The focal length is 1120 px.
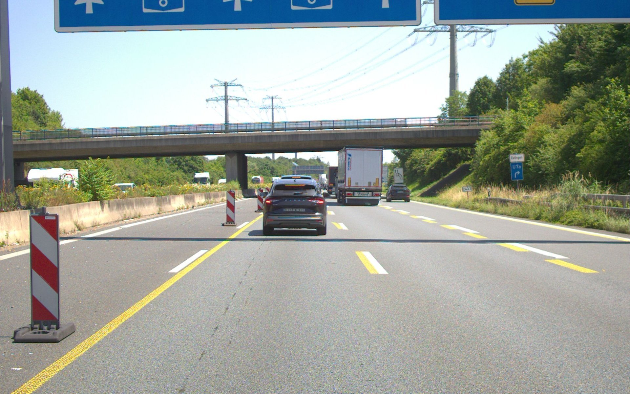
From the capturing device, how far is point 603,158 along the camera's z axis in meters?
54.7

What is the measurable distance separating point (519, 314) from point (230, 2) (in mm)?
17020

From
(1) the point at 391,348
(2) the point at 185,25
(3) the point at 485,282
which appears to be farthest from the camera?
(2) the point at 185,25

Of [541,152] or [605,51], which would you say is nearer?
[541,152]

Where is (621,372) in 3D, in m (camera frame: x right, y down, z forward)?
(2.53, 1.46, 9.20)

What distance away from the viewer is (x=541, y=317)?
42.1ft

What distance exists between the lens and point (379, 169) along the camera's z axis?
75301 mm

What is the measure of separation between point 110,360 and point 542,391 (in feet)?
12.5

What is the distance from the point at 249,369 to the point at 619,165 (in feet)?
156

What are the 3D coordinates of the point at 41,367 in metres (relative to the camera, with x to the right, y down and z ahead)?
(-2.22, 1.42, 9.20)

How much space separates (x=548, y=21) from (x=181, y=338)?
1979 cm

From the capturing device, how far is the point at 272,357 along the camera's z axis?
9.88 metres

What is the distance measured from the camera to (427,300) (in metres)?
14.5

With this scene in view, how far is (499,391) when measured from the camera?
8.14m

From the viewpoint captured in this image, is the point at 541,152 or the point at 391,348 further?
the point at 541,152

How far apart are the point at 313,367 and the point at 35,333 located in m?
3.14

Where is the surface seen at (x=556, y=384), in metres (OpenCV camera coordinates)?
(1.84, 1.43, 8.49)

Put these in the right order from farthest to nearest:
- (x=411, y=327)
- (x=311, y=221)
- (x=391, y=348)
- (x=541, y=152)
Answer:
(x=541, y=152), (x=311, y=221), (x=411, y=327), (x=391, y=348)

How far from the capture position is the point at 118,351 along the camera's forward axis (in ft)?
33.1

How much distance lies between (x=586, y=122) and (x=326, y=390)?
204 feet

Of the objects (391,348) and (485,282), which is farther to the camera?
(485,282)

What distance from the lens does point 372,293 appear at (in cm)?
1545

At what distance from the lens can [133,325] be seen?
1106 centimetres
